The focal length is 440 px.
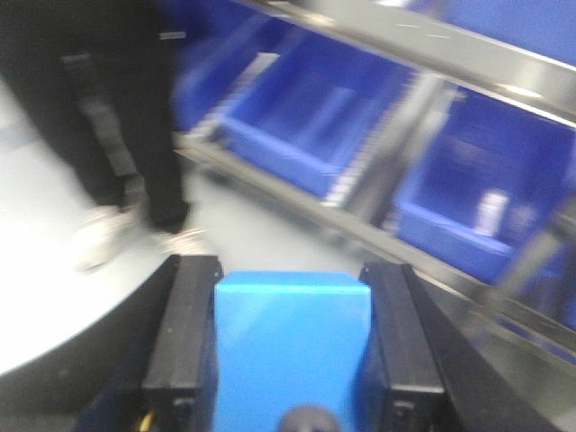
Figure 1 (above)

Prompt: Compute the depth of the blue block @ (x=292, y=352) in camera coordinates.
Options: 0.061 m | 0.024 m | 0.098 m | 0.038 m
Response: 0.098 m

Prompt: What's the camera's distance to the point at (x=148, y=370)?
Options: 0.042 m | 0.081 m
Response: 0.081 m

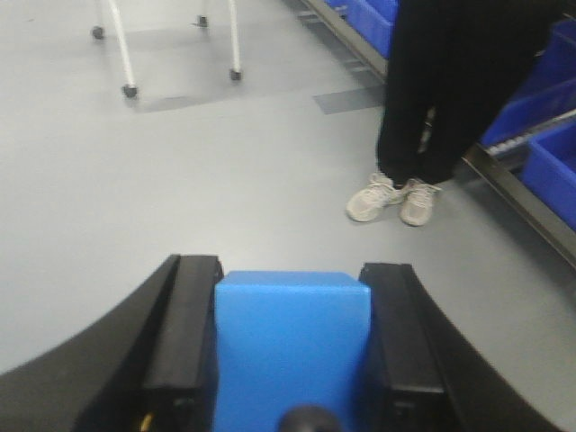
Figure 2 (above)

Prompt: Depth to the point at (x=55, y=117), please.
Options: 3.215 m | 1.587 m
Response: 1.587 m

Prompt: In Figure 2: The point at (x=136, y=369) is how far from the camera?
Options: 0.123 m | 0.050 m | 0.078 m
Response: 0.078 m

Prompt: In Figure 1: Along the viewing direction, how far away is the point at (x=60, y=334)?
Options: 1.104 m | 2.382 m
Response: 1.104 m

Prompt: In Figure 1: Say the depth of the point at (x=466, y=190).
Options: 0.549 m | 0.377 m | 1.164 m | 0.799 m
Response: 1.164 m

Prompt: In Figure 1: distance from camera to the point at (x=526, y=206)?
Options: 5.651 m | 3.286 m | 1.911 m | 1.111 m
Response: 1.111 m

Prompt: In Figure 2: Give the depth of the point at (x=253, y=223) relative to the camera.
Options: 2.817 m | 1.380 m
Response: 1.380 m

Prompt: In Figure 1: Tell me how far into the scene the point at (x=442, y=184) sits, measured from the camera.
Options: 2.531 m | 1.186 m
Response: 1.186 m

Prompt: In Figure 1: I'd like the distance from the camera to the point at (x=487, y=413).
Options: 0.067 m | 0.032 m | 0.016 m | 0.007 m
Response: 0.067 m

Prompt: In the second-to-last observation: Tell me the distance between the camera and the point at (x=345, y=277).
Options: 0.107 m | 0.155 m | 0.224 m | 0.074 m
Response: 0.107 m

